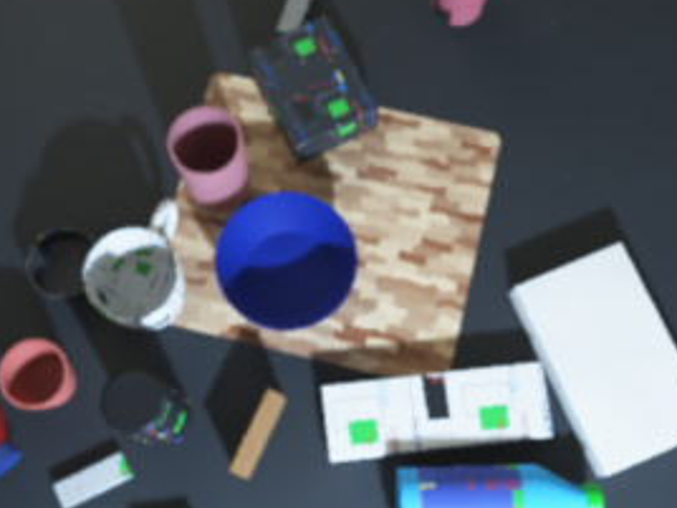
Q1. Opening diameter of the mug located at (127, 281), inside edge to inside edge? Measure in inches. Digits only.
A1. 3.1

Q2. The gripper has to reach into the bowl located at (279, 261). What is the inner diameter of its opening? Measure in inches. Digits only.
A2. 4.9

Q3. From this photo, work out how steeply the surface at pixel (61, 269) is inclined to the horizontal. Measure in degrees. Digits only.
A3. 0

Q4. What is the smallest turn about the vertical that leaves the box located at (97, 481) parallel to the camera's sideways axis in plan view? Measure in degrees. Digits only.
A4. 27

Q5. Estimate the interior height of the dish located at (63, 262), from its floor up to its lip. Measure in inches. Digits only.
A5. 0.9

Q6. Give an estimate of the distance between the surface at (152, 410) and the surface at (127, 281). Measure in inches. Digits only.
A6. 7.6

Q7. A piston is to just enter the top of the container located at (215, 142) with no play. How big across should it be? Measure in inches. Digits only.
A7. 2.3

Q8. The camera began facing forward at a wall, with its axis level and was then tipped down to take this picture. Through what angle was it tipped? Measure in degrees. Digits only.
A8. 75

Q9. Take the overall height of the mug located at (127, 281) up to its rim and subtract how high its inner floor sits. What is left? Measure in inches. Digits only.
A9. 2.9

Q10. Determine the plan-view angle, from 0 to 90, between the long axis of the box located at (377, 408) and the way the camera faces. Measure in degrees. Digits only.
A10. 82

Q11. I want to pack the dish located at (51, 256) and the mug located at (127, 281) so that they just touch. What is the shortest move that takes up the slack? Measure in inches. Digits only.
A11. 0.3

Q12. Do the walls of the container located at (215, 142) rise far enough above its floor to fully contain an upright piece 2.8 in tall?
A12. yes

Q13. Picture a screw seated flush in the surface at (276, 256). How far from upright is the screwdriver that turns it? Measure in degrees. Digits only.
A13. 0

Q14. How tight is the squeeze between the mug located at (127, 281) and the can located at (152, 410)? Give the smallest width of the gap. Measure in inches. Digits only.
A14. 1.9

